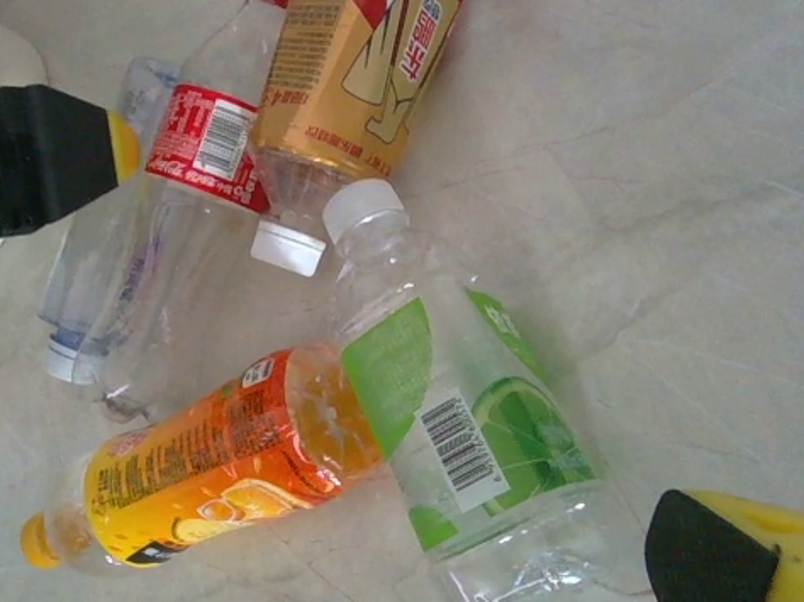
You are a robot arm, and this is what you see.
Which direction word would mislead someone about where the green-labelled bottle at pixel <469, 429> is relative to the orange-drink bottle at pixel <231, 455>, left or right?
Left

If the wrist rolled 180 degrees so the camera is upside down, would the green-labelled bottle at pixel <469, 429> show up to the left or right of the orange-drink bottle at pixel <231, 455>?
Left

